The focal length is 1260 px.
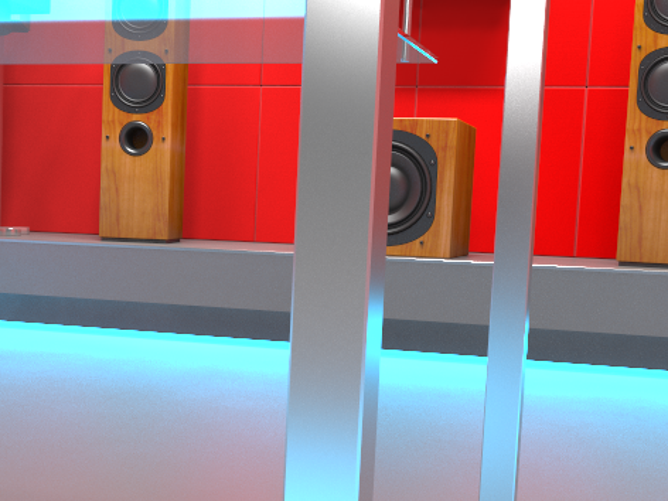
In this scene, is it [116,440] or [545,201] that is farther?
[545,201]

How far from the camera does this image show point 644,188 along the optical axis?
329 cm

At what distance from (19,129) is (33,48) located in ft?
11.5

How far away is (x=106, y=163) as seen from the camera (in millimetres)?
3594

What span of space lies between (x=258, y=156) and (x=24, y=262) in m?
0.96

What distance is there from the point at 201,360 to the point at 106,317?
72 cm

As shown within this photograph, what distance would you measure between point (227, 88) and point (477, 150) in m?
0.83

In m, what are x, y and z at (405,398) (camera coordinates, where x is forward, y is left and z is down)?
(2.50, -0.14, 0.29)

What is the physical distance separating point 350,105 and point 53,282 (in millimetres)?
3104

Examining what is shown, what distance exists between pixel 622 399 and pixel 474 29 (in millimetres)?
1598

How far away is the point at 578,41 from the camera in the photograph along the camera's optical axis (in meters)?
3.83

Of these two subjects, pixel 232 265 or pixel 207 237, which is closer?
pixel 232 265

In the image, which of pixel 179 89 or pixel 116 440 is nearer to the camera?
pixel 116 440

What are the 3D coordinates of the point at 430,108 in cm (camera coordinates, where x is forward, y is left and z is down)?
(394, -29, -43)

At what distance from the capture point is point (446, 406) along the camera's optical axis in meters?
2.42

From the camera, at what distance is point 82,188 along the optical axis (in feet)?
13.9

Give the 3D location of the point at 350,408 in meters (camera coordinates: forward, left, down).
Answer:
(0.40, -0.01, 0.05)

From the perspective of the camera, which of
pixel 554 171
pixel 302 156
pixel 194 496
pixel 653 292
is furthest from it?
pixel 554 171

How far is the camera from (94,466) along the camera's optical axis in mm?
1702

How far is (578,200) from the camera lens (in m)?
3.84

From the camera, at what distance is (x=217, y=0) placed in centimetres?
67

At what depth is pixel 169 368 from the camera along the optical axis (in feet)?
9.08

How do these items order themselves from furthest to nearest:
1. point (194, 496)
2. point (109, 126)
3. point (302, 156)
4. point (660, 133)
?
point (109, 126), point (660, 133), point (194, 496), point (302, 156)
